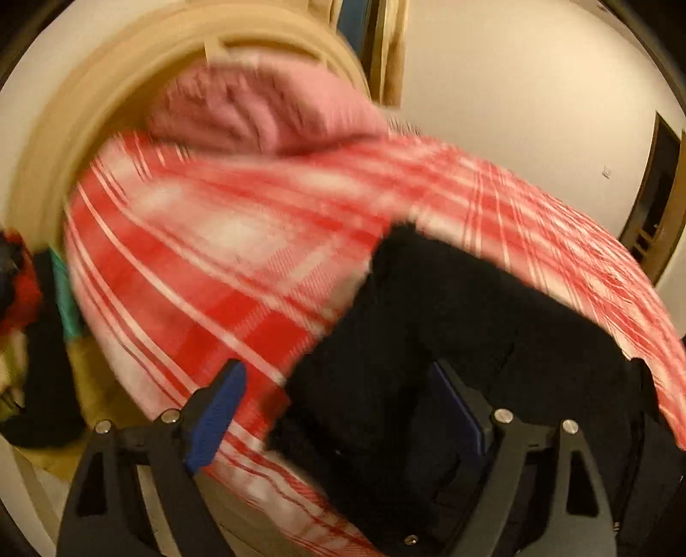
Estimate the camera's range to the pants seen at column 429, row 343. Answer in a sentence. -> The pants seen at column 429, row 343 lies at roughly 123 millimetres from the camera.
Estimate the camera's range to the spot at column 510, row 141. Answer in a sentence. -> The spot at column 510, row 141 lies at roughly 1354 millimetres from the camera.
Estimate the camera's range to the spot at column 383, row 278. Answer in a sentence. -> The spot at column 383, row 278 lies at roughly 143 millimetres from the camera.
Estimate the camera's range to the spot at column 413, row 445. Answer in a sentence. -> The spot at column 413, row 445 lies at roughly 98 millimetres from the camera.
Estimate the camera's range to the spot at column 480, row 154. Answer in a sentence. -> The spot at column 480, row 154 lies at roughly 1485 millimetres from the camera.
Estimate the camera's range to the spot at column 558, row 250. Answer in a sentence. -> The spot at column 558, row 250 lies at roughly 355 millimetres from the camera.
